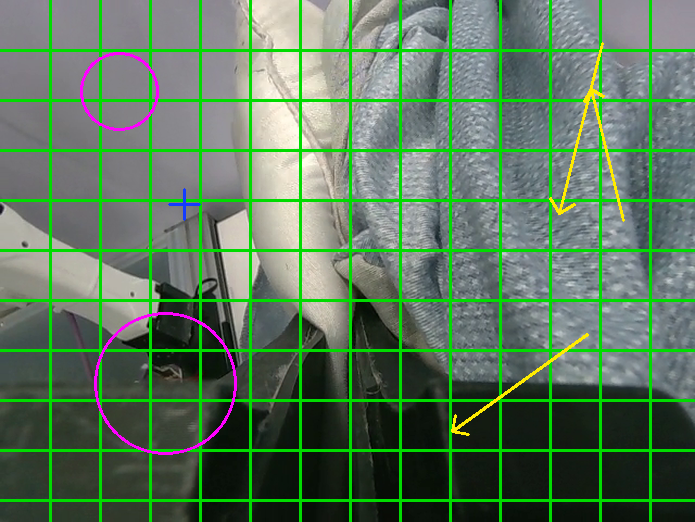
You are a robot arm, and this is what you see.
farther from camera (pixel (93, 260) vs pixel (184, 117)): pixel (184, 117)
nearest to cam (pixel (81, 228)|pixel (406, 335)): pixel (406, 335)
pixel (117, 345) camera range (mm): 660
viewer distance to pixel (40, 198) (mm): 654
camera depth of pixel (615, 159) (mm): 102
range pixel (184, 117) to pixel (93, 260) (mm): 298
